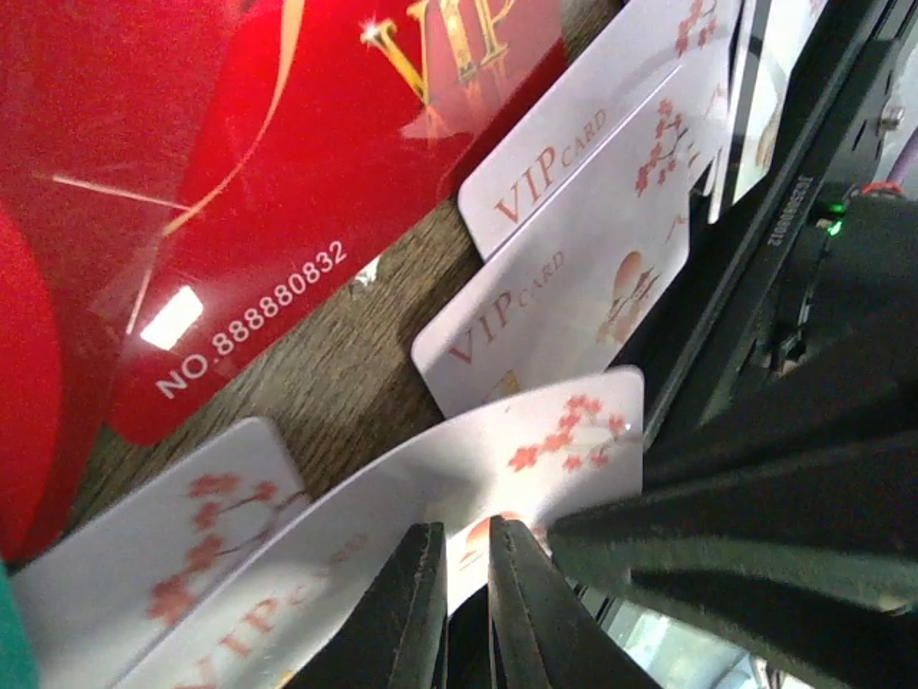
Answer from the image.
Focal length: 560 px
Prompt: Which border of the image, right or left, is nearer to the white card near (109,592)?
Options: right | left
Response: left

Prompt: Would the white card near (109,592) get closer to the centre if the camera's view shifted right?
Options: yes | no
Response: no

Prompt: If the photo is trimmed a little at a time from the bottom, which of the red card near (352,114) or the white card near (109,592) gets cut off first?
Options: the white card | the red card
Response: the white card

